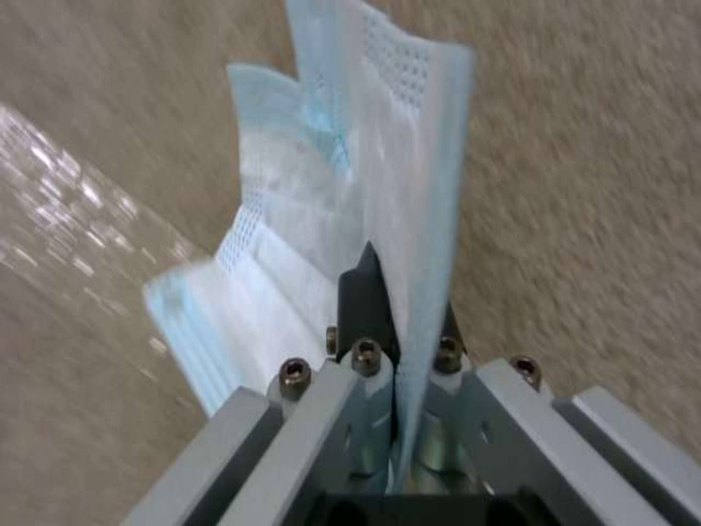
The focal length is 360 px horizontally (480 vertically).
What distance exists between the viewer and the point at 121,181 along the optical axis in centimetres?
14.1

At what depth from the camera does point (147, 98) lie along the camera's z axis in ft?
0.48

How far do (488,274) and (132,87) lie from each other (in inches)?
6.19

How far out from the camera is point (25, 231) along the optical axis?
137mm

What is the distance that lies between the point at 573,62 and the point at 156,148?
0.18 m

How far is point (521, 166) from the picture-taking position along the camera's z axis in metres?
0.15

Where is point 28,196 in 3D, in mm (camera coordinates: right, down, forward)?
(-126, -20, 139)

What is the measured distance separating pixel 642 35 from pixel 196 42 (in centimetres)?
19.9

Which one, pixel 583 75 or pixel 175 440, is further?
pixel 583 75

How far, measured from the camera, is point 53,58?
0.15m

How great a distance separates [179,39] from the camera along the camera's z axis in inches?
5.95

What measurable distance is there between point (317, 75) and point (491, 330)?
0.10 meters

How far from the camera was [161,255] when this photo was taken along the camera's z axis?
13.8 centimetres

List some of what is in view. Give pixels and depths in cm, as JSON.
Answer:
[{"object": "pale blue face mask", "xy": [293, 241], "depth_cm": 14.6}]

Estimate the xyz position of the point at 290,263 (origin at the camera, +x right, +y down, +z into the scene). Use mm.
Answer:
(-25, 0, 147)

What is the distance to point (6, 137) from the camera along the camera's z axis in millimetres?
142

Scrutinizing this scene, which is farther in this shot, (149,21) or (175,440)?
(149,21)
